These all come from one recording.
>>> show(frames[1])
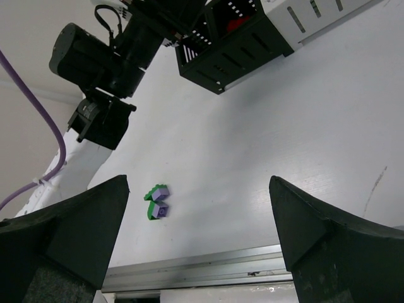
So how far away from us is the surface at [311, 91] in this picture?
approx. 45.0 cm

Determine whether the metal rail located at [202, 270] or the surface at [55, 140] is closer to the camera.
the metal rail located at [202, 270]

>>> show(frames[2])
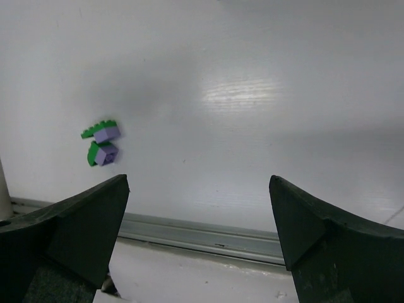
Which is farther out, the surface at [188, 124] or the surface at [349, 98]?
the surface at [188, 124]

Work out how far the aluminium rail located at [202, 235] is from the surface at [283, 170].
approx. 19.1 cm

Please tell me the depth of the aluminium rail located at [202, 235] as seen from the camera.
approx. 43.9 cm

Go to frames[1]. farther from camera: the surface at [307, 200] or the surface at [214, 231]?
the surface at [214, 231]

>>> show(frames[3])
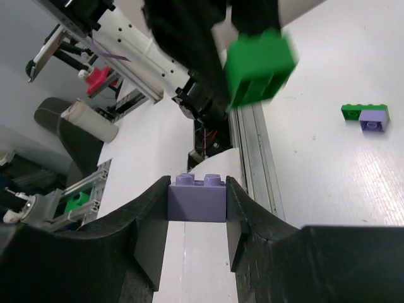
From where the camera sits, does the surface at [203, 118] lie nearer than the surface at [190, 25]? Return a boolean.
false

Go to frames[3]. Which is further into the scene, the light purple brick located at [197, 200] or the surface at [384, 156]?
the surface at [384, 156]

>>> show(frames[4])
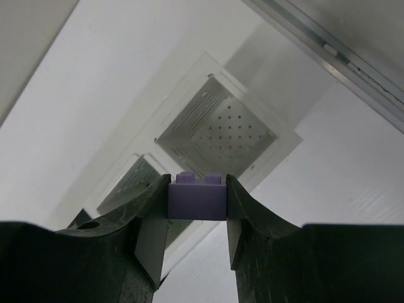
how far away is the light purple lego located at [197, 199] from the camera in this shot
approx. 13.1 cm

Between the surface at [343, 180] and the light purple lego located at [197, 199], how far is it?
approx. 25.0 cm

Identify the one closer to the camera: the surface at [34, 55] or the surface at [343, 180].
the surface at [343, 180]

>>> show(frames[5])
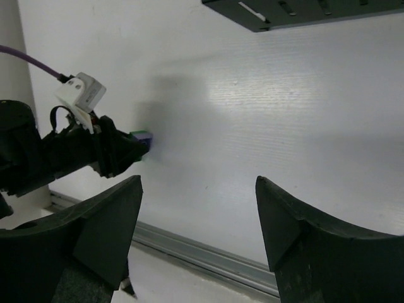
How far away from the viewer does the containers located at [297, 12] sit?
approx. 24.5 cm

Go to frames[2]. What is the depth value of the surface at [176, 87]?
approx. 39.4 cm

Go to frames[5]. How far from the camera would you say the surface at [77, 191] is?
approx. 64.8 cm

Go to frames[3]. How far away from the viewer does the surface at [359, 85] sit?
approx. 44.7 cm

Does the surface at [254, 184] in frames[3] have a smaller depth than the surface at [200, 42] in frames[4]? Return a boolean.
false

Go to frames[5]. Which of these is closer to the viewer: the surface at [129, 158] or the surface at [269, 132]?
the surface at [269, 132]

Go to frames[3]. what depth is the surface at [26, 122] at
approx. 243.6 cm

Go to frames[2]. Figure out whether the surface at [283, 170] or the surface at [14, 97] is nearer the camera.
the surface at [283, 170]

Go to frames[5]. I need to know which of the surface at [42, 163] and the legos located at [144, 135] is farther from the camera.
the legos located at [144, 135]

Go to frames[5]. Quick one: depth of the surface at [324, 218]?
approx. 8.4 cm

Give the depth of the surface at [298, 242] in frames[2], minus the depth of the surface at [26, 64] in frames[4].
-27.4 cm

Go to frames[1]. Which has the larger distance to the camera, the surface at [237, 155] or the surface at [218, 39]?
the surface at [237, 155]

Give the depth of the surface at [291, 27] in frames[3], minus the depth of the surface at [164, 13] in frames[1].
34.0 cm

